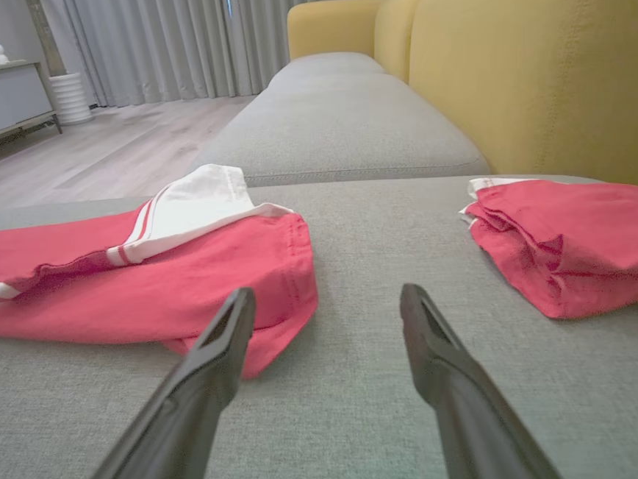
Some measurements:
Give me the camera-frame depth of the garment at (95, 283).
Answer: Roughly 22.2 cm
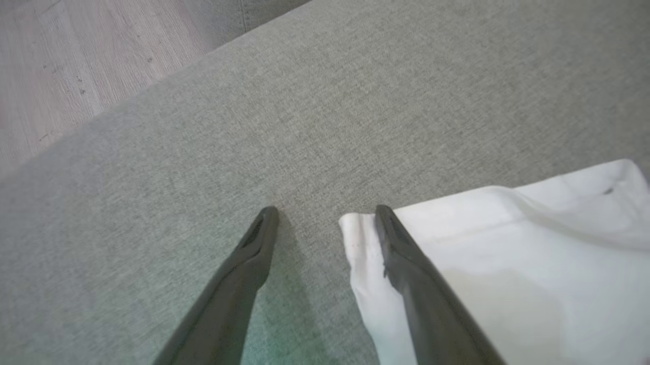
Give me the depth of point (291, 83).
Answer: Roughly 13.1 cm
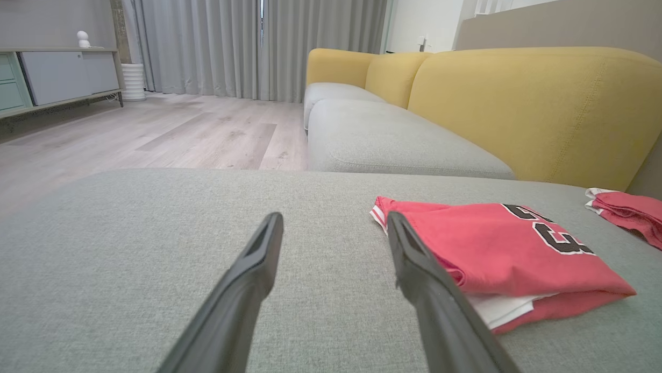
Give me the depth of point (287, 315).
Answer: Roughly 19.2 cm
